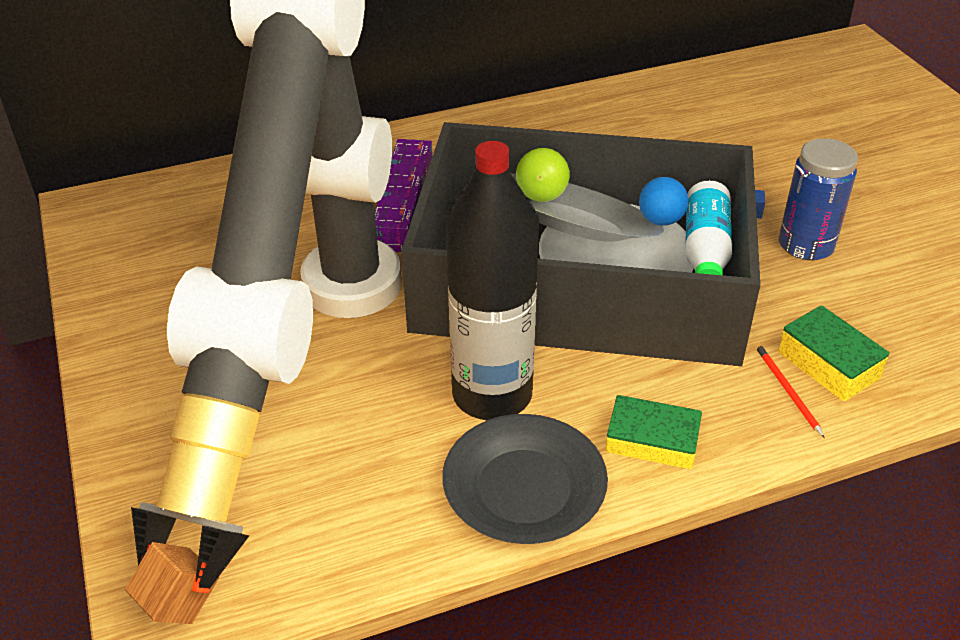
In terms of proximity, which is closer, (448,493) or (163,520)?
(163,520)

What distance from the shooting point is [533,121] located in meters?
1.56

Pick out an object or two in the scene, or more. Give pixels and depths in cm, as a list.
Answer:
- ball (663,201): 122.2 cm
- plate (593,215): 129.6 cm

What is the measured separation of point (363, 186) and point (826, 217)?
0.55 metres

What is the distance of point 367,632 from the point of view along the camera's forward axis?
97.3 centimetres

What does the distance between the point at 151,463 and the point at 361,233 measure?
33.5 centimetres

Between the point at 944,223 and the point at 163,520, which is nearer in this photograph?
the point at 163,520

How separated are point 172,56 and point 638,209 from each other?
2.156ft

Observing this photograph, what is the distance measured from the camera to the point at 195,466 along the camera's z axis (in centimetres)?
88.6

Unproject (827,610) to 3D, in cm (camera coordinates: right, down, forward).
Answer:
(66.1, 55.3, 203.5)

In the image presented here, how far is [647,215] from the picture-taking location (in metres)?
1.24

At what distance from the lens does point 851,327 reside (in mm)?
1176

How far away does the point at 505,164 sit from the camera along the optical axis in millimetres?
954

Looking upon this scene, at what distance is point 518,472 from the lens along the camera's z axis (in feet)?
3.53

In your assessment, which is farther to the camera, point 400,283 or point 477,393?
point 400,283

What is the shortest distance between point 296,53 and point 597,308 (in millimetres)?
425

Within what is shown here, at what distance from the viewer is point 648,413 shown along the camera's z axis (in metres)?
1.10

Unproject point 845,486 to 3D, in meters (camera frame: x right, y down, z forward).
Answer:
(0.769, 0.350, 2.252)
